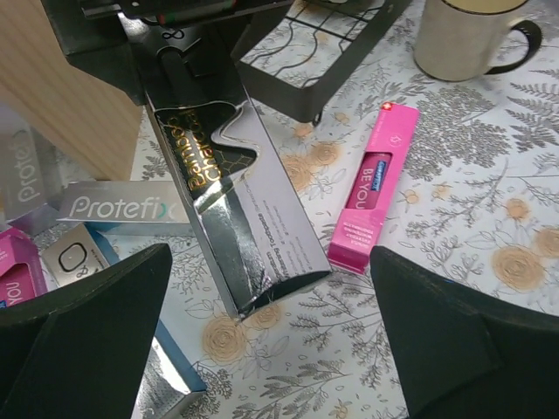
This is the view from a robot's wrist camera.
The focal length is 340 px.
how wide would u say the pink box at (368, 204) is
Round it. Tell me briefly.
Around 4 cm, I'd say.

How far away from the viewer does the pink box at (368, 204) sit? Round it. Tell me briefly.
The depth is 30 cm.

